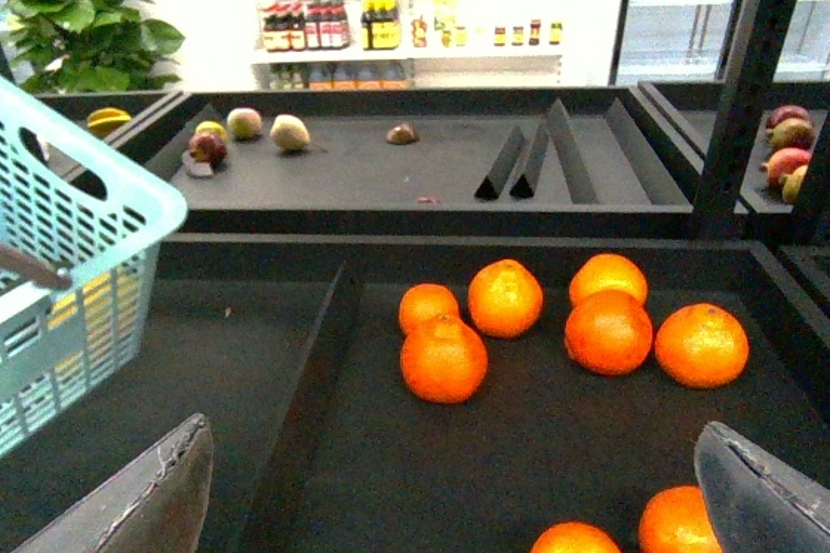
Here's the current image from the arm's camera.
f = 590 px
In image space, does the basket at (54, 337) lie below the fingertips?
No.

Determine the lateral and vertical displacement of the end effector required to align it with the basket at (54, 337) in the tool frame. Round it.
Left 25 centimetres and down 15 centimetres.

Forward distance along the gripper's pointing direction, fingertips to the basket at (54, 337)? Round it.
26 centimetres.

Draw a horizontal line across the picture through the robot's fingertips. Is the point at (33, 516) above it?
No.

